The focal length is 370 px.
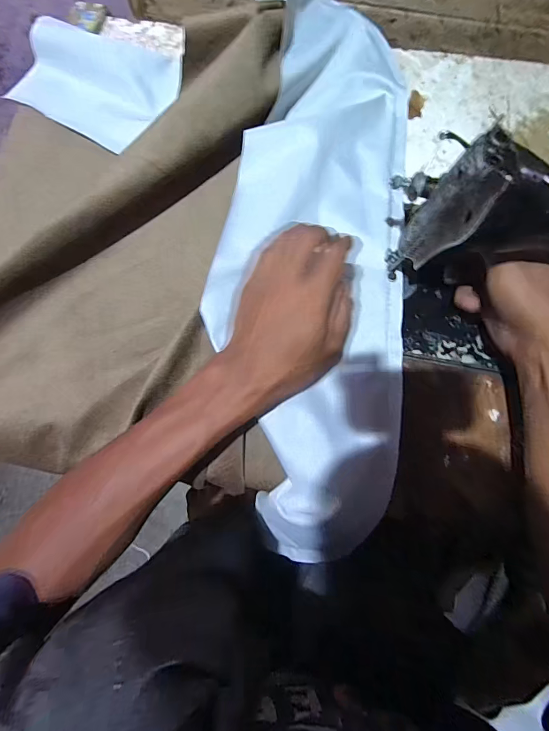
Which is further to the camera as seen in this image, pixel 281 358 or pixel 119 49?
pixel 119 49

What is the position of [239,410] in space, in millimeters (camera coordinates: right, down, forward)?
(-29, 30, 292)

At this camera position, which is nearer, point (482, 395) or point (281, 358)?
point (281, 358)

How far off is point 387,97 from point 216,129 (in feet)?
0.778

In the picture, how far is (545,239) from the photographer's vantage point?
0.271 meters

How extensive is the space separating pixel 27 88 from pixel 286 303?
457 millimetres

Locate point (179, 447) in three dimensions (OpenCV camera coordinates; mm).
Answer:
(-72, 57, 285)

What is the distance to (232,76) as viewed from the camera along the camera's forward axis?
13.36 inches

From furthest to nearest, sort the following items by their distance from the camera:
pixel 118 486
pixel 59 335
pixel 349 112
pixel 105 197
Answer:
1. pixel 349 112
2. pixel 59 335
3. pixel 105 197
4. pixel 118 486

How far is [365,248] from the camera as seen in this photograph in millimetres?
408

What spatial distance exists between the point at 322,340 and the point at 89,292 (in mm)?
264

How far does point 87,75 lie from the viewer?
41.0 centimetres

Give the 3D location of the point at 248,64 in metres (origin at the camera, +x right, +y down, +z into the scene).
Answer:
(-0.027, -0.319, 0.343)

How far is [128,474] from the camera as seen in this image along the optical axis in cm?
27.8

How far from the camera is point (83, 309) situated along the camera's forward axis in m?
0.383

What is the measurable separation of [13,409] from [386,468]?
14.22 inches

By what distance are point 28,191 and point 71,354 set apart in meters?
0.201

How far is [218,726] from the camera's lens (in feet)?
0.759

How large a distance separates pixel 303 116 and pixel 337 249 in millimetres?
255

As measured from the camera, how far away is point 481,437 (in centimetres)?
39.4

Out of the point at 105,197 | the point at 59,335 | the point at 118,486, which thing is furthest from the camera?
the point at 59,335

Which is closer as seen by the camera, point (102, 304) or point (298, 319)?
point (298, 319)

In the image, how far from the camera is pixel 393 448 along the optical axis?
1.229 ft
